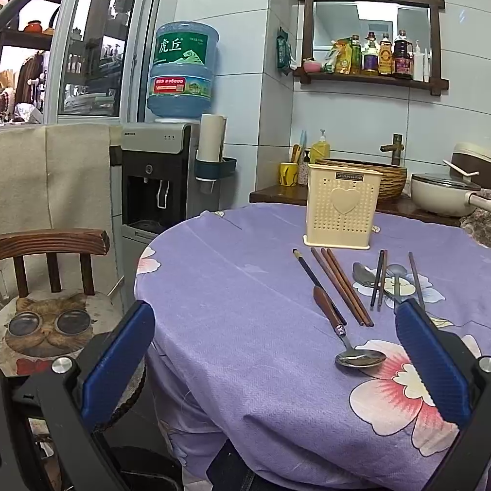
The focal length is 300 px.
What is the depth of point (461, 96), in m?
1.175
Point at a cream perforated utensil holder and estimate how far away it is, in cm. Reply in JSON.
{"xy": [342, 195], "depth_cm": 55.1}
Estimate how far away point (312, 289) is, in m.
0.398
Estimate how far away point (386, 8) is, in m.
1.192
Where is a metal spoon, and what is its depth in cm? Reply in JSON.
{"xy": [353, 358], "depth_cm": 24.8}
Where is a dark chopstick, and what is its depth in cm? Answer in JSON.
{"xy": [297, 252], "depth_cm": 52.3}
